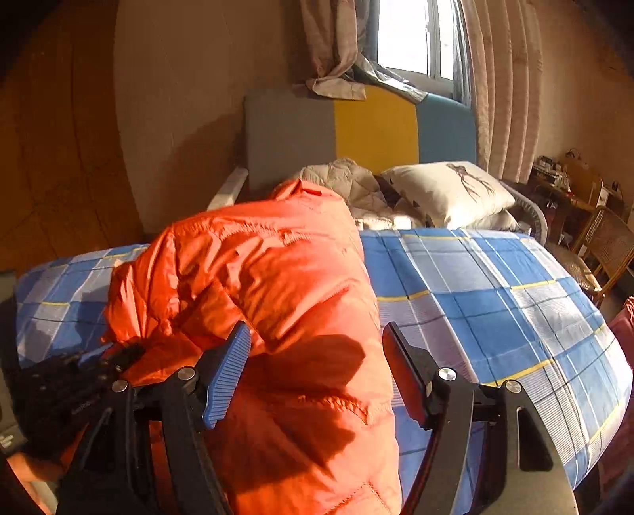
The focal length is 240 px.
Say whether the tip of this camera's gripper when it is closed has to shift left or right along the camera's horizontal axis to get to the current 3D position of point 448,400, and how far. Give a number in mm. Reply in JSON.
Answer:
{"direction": "right", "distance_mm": 38}

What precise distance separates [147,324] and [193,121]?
134.9cm

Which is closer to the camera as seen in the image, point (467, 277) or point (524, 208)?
point (467, 277)

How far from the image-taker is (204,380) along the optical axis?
6.9 cm

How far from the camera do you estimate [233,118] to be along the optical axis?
1.08 m

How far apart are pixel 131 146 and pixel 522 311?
6.158 ft

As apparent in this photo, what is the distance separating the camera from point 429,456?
0.135 ft

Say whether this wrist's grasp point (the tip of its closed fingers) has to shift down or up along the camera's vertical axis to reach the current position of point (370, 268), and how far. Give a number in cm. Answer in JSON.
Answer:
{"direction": "up", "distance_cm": 3.1}

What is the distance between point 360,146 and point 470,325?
0.86 meters

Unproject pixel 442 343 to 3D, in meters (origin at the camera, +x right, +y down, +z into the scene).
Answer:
(0.149, 0.093, 0.253)

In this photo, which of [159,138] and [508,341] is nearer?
[508,341]

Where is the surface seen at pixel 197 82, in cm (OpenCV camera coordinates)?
(-64.8, -98.5, 92.8)

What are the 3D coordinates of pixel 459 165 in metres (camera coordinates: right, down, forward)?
(0.557, -0.389, 0.782)

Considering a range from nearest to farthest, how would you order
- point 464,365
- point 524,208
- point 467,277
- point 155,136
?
point 464,365
point 467,277
point 524,208
point 155,136

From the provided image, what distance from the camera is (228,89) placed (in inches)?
38.56

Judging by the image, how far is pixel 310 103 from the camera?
0.84 meters

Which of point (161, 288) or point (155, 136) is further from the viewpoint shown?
point (155, 136)

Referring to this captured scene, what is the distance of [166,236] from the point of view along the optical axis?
0.17 metres

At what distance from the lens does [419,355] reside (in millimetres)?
83

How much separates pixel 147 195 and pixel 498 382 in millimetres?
1820

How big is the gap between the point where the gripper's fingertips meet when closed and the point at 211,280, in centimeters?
8.6

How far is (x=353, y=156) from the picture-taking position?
0.94 m

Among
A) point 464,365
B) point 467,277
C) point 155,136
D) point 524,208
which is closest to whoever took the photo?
point 464,365

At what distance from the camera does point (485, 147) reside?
0.96 m

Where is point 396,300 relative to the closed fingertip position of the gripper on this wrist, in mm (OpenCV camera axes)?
(108, 11, 192)

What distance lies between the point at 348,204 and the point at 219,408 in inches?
32.15

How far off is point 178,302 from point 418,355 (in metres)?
0.17
